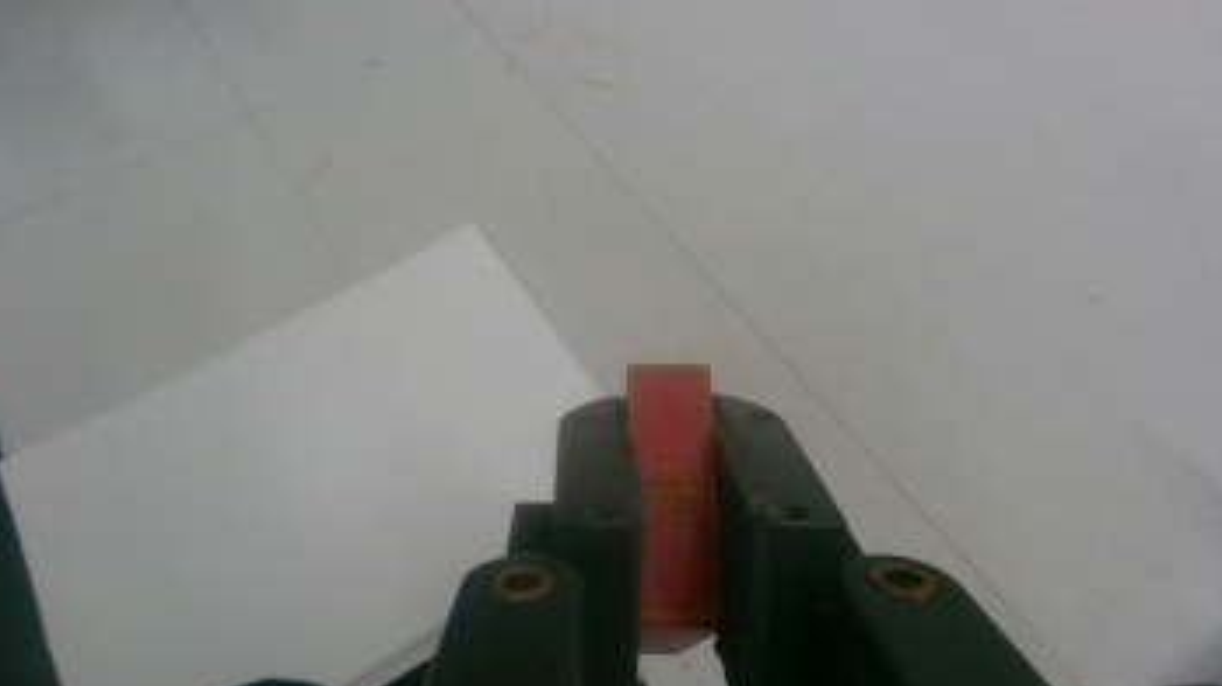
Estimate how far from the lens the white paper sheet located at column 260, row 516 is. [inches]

7.8 inches

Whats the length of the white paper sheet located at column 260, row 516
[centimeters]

14.8 centimeters

